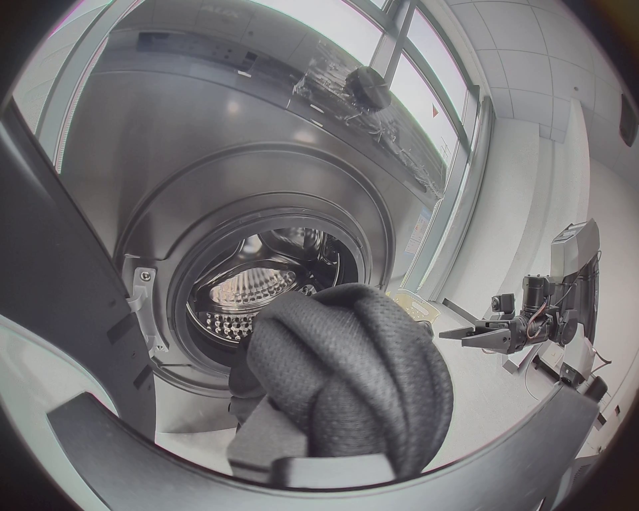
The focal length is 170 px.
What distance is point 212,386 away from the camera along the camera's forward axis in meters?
0.238

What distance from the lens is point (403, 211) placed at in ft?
0.939

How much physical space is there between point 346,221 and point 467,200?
7.324 feet

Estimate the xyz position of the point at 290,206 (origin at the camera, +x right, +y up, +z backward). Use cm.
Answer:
(-3.2, 5.6, -19.0)

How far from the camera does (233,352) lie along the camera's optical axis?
296mm

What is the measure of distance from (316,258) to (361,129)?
0.483 meters

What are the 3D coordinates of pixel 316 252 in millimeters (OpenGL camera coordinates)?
(-10, 13, -623)

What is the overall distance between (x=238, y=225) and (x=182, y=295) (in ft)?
0.340

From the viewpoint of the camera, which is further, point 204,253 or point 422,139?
point 422,139

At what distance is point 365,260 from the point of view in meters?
0.298

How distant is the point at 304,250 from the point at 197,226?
17.93 inches

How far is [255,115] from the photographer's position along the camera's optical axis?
0.124m

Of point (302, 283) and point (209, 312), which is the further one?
point (302, 283)

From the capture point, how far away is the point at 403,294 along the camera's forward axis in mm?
953

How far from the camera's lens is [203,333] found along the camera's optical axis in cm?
25.7

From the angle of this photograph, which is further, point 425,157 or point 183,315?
point 425,157

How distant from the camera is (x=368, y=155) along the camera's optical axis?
19.9 centimetres

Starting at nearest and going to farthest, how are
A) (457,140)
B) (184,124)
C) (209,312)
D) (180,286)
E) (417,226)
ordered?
(184,124) → (180,286) → (417,226) → (209,312) → (457,140)

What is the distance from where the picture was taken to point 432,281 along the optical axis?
183.1cm

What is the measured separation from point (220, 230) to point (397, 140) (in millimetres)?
256

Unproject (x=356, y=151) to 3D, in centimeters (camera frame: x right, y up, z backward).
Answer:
(4.6, 12.7, -19.0)

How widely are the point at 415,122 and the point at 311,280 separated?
56.0cm

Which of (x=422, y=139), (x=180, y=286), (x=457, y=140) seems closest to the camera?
(x=180, y=286)
